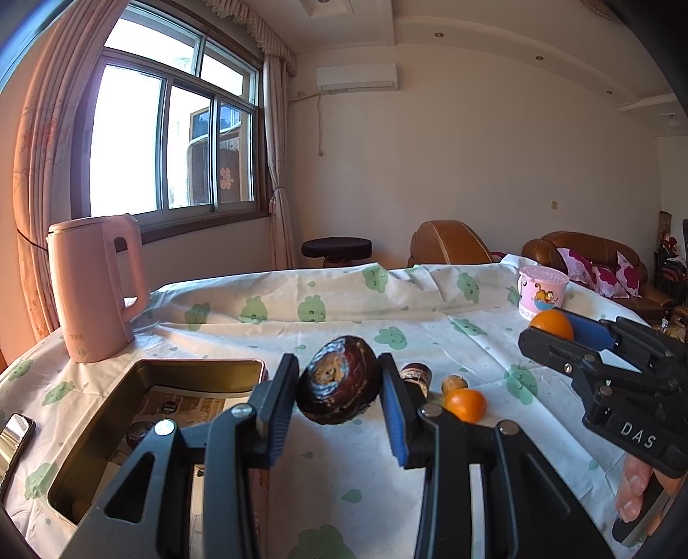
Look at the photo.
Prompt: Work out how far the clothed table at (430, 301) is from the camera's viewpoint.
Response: 0.420 m

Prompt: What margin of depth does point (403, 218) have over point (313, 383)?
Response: 2.294 m

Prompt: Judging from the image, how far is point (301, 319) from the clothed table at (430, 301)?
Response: 0.213 m

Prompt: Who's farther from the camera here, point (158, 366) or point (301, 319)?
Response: point (301, 319)

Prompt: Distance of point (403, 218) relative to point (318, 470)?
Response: 2.482 m

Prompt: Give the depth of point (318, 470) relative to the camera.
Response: 0.164 m

